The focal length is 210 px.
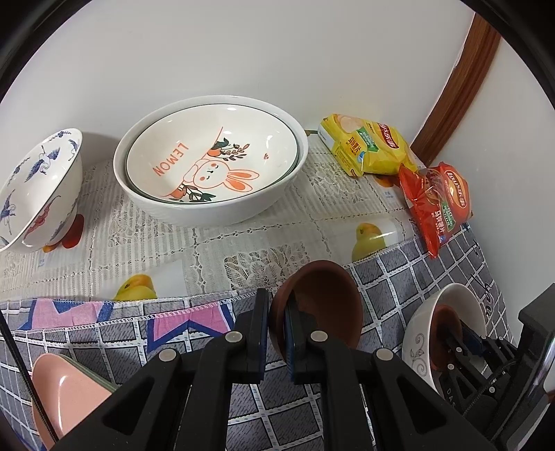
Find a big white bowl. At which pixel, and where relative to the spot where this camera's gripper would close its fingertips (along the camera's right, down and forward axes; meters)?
(242,205), offset (-0.023, -0.061, 0.022)

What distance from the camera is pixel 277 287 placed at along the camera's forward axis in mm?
185

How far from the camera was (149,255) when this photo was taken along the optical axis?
181 millimetres

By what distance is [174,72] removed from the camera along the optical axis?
0.18 meters

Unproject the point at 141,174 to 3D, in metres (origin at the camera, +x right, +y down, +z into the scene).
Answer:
(-0.134, -0.068, 0.178)

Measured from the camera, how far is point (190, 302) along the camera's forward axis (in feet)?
0.53

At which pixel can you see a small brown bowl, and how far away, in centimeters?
(322, 298), 13.8 centimeters

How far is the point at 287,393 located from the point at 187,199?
0.20 m

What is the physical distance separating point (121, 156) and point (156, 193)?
56 millimetres

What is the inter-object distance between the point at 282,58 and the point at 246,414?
398mm

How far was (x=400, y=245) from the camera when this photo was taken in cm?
23.3

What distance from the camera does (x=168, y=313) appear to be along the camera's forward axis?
0.504 feet

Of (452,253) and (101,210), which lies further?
(452,253)

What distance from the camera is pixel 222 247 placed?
19.2 cm

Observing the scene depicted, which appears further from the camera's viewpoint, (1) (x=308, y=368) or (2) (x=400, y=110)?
(2) (x=400, y=110)

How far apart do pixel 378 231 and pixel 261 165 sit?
6.29 inches

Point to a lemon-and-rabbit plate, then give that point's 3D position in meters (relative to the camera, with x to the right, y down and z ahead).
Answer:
(207, 156), at (-0.082, -0.105, 0.240)

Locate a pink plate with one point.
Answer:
(66, 392)

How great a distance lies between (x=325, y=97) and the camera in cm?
28.9

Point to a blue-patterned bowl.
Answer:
(37,194)

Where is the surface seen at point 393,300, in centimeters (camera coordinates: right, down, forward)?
(12.8, 6.3, 19.8)
